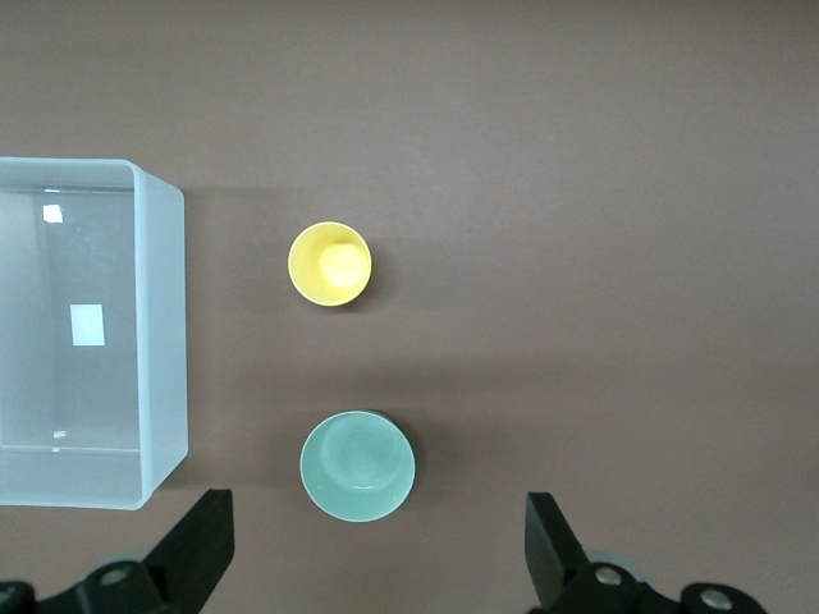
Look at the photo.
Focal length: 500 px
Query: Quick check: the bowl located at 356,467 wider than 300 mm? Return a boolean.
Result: False
